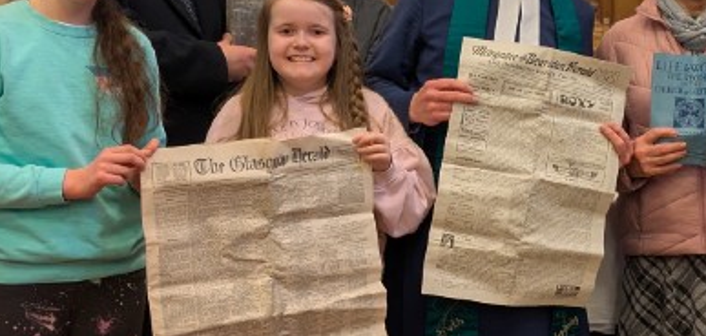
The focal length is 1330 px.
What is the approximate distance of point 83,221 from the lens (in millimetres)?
2370

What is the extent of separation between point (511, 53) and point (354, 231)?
1.51 feet

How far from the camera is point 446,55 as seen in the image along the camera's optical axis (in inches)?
109

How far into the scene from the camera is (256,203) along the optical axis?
243 cm

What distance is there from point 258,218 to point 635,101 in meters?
0.84

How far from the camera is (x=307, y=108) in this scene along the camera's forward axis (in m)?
2.59

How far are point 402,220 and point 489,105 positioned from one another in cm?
29

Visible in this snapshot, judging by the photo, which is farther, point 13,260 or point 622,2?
point 622,2

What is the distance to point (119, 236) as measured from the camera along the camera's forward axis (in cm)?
241

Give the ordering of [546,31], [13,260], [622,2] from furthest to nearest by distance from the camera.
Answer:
[622,2]
[546,31]
[13,260]

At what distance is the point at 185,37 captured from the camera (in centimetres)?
290

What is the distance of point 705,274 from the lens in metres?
2.71

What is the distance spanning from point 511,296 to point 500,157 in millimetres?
282

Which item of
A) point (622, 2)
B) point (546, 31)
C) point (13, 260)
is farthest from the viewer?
point (622, 2)

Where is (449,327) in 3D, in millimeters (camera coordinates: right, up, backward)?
(198, -327, -2709)

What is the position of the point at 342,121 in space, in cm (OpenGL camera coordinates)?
(-2, 9, -257)

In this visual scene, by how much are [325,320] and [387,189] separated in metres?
0.28

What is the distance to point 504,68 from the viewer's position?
2.58 metres

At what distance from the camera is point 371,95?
2.69 meters

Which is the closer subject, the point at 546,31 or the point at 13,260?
the point at 13,260

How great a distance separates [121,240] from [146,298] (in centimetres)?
22

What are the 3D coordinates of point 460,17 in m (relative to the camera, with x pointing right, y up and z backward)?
(0.22, 0.31, -2.75)
